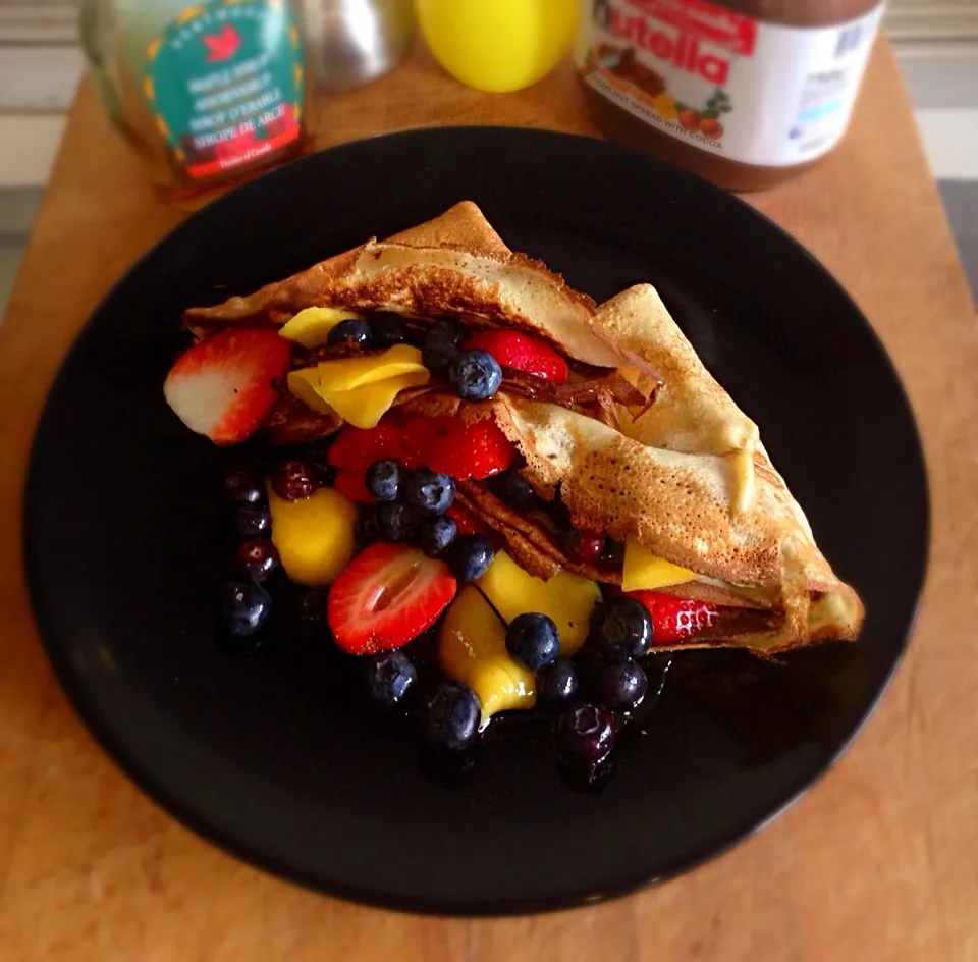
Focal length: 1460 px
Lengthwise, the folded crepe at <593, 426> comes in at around 18.9 cm.
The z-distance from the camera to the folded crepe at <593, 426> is 43.9 cm.
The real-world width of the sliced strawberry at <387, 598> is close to 2.9 cm.
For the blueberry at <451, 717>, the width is 1.9 cm.
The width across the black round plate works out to 26.0 cm.
